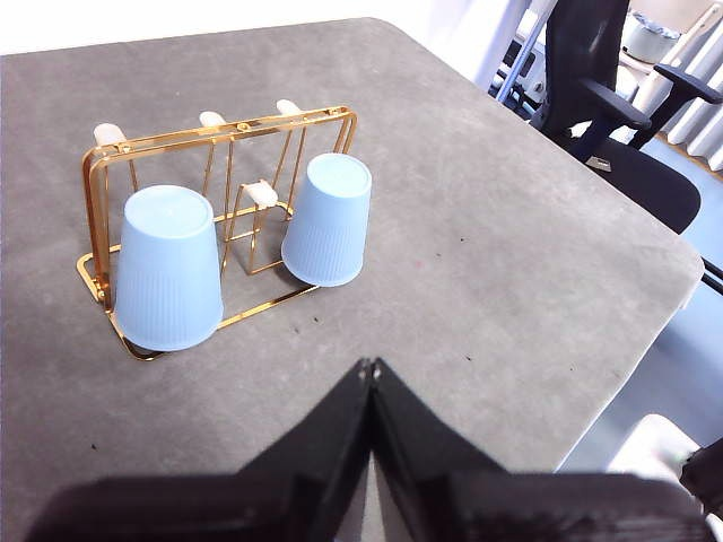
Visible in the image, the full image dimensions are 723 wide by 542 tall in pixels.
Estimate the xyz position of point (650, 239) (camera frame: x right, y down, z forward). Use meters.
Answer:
(0.438, -0.050, 0.806)

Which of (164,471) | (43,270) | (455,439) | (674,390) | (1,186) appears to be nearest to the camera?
(455,439)

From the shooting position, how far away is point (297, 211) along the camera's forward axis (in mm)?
460

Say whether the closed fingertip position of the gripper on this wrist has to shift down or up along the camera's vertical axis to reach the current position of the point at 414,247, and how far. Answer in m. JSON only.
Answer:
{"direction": "up", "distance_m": 0.056}

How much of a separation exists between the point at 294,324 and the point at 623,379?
14.94 inches

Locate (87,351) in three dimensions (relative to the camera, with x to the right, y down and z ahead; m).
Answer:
(-0.234, 0.067, 0.427)

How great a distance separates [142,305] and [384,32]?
84.5 centimetres

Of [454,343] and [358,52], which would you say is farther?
[358,52]

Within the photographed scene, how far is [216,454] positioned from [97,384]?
0.111 metres

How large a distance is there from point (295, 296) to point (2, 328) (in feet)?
0.817

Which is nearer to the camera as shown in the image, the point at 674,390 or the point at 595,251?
the point at 595,251

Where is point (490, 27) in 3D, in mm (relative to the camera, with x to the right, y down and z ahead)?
(319, -646, 1363)

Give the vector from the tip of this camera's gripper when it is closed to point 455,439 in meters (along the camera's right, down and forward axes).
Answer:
(0.015, 0.002, -0.043)

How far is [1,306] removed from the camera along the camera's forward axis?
431mm

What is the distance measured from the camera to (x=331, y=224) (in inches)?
17.34

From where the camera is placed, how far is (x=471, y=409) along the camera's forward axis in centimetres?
50.3

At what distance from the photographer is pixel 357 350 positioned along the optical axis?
0.508 metres

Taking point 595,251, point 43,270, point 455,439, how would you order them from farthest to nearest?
point 595,251 > point 43,270 > point 455,439

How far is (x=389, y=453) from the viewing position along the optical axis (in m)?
0.094

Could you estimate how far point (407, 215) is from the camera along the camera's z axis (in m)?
0.670

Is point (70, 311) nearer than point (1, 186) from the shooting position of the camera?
Yes

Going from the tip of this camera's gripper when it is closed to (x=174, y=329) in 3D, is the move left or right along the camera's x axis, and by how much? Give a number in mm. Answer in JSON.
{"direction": "left", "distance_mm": 150}

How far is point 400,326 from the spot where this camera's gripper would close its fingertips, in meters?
0.413

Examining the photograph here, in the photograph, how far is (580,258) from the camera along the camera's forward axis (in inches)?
28.41

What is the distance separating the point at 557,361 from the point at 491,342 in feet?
0.263

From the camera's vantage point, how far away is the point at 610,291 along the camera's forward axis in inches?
27.22

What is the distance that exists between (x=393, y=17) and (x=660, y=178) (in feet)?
4.606
